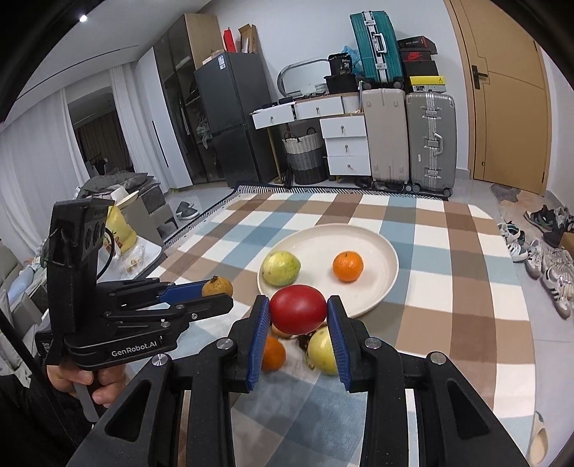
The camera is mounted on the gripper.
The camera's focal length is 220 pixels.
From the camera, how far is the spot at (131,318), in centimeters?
11.1
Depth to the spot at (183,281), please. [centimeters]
39.3
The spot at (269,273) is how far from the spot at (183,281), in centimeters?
21.3
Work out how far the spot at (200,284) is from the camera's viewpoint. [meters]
0.196
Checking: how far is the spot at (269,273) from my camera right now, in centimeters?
30.0
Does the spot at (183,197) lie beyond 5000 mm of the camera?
no
